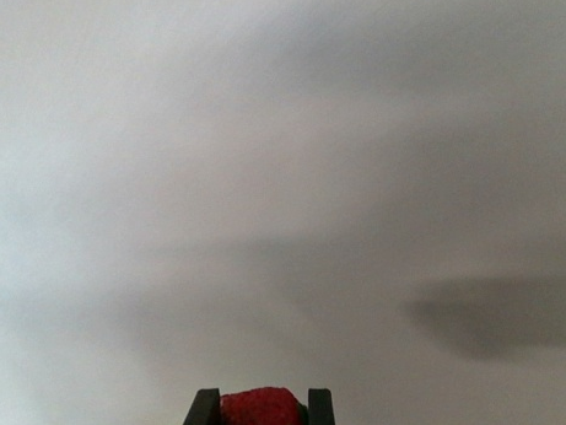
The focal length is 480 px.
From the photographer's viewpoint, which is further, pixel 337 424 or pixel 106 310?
pixel 106 310

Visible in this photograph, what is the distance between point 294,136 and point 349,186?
30 millimetres

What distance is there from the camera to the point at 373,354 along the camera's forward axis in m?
0.229

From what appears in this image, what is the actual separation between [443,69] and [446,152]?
2.8cm

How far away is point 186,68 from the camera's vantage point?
213mm

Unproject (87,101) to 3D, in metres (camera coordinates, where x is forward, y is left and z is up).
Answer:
(0.261, 0.105, 0.059)

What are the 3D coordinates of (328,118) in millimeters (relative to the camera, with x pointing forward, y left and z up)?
(186, -18, 36)

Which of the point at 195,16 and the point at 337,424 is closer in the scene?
the point at 195,16

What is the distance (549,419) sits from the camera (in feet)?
0.621

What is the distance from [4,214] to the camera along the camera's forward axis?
1.254 ft

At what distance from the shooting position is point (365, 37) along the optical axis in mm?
165

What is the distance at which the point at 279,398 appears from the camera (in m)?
0.150

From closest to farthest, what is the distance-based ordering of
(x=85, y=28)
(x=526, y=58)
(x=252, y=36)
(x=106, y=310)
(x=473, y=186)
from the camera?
(x=526, y=58) < (x=473, y=186) < (x=252, y=36) < (x=85, y=28) < (x=106, y=310)

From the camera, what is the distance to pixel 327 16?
0.555 ft

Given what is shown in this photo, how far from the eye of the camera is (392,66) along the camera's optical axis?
0.164 meters

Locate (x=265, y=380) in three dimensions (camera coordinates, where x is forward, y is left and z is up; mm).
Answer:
(288, 11, -104)

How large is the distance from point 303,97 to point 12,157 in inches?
9.58

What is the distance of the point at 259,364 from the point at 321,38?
0.192 m

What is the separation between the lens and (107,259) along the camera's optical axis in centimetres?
32.8

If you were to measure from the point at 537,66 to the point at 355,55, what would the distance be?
5.9 cm

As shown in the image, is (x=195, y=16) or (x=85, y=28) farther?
(x=85, y=28)

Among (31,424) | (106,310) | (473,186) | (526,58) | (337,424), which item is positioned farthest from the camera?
(31,424)

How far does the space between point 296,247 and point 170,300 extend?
121mm
